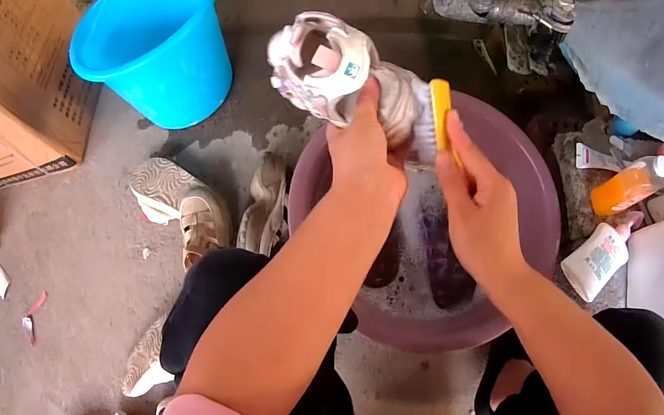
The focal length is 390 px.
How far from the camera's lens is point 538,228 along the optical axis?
0.59 meters

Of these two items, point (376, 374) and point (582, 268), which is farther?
point (376, 374)

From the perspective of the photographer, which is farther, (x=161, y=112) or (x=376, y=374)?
(x=161, y=112)

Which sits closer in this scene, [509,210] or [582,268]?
[509,210]

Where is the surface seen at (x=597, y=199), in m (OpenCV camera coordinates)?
(0.441, -0.024, 0.545)

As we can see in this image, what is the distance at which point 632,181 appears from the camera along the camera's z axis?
455mm

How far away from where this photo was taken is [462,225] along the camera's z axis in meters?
0.28

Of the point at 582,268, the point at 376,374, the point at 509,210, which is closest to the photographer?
the point at 509,210

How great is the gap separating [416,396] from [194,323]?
1.814ft

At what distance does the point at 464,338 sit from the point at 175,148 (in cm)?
75.2

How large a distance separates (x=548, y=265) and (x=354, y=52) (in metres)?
0.49

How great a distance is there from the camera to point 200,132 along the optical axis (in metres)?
0.89

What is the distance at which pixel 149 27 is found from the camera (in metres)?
0.62

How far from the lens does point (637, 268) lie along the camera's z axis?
0.50m

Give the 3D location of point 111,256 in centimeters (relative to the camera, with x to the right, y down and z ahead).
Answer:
(-52.0, 10.5, 81.3)

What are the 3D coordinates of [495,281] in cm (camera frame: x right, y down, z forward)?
(12.0, 5.3, 26.8)

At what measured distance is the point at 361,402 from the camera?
686 millimetres

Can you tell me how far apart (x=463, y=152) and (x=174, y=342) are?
282mm

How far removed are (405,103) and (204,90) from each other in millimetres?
614

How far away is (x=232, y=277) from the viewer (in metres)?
0.30

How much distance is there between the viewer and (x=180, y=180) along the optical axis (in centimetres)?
81.3

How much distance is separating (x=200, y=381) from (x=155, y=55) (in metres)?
0.59

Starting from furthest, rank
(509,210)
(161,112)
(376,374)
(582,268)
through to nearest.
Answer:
(161,112), (376,374), (582,268), (509,210)
